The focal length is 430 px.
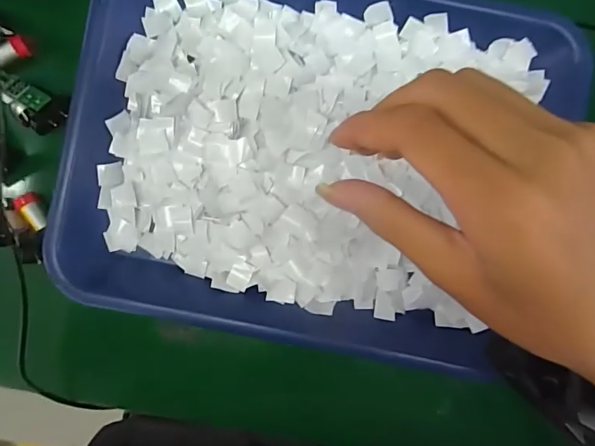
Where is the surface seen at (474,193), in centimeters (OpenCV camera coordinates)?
(5.6, -0.9, 13.5)

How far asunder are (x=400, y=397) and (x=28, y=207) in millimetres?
316

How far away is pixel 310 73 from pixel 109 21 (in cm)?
14.1

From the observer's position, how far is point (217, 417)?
0.358 m

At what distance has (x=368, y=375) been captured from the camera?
1.213ft

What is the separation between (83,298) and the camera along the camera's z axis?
0.953 feet

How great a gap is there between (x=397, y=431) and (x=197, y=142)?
0.887ft

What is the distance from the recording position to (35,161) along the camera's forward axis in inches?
13.25

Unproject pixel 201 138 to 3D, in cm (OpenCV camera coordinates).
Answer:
(-6.7, -5.9, 29.6)

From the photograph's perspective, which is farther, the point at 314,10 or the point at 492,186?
the point at 314,10

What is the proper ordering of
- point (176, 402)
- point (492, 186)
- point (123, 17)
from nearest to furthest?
point (492, 186) < point (123, 17) < point (176, 402)

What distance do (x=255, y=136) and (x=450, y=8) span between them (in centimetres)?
15.8

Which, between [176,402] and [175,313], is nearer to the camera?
[175,313]

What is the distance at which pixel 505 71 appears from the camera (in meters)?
0.301

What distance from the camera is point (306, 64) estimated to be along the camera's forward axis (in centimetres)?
29.4

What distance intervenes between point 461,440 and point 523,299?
23.1 centimetres

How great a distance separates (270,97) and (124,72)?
105mm

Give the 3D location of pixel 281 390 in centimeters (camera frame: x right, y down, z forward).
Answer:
(-1.4, 14.0, 37.1)

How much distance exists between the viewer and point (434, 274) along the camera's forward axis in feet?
0.560

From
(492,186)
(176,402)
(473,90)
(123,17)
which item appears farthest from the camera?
(176,402)

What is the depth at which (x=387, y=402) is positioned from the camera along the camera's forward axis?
359mm

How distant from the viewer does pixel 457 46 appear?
296mm
